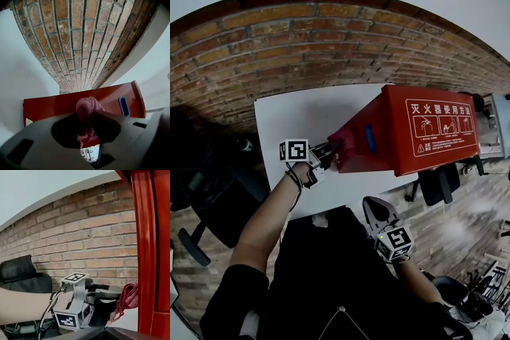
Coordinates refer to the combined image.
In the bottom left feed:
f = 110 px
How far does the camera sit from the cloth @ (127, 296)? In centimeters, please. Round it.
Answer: The depth of the cloth @ (127, 296) is 23 cm.
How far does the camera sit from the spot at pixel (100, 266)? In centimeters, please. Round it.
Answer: Looking through the camera, the spot at pixel (100, 266) is about 65 cm away.
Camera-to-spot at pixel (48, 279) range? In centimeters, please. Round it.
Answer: From the lens, the spot at pixel (48, 279) is about 82 cm away.
